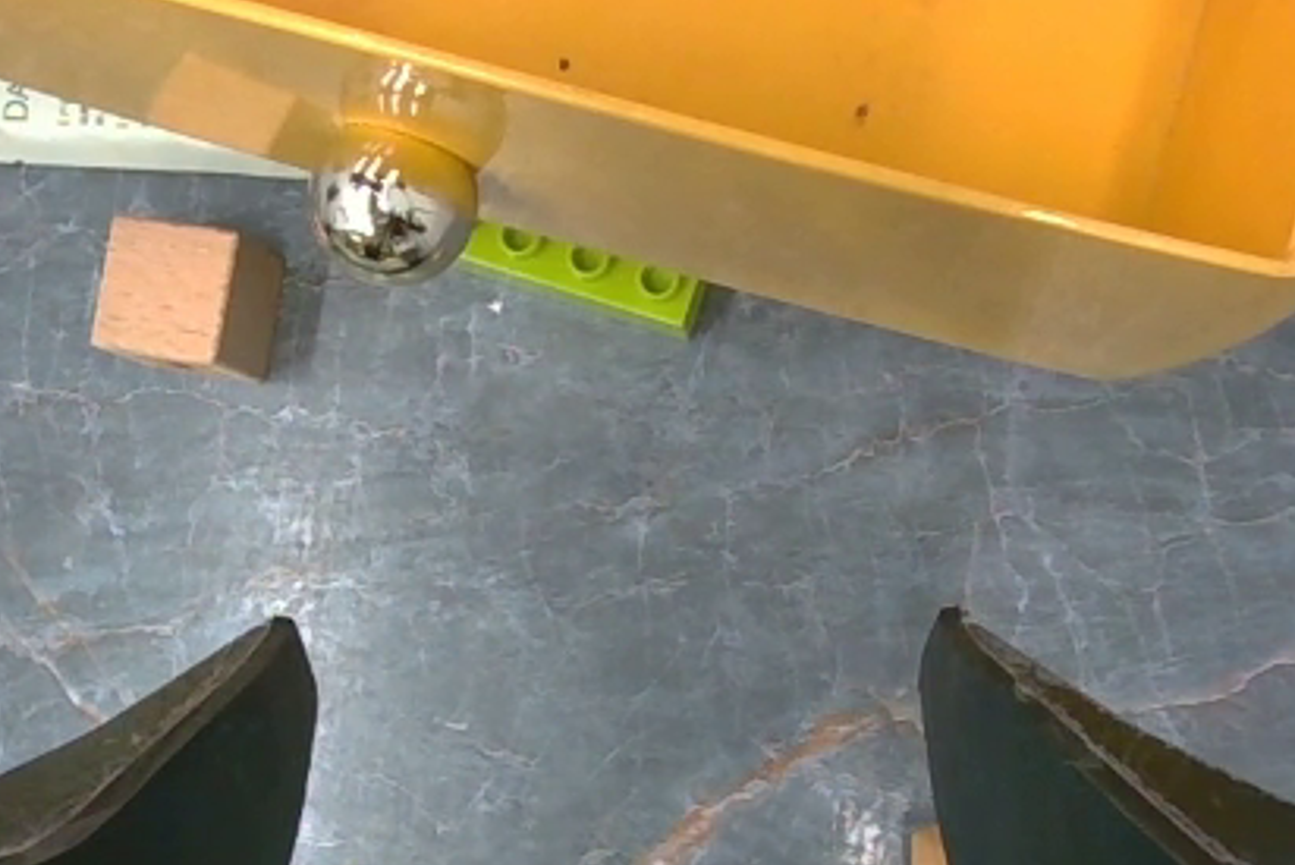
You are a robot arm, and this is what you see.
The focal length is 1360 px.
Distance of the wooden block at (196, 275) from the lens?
About 296mm.
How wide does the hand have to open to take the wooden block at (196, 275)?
About 38mm.
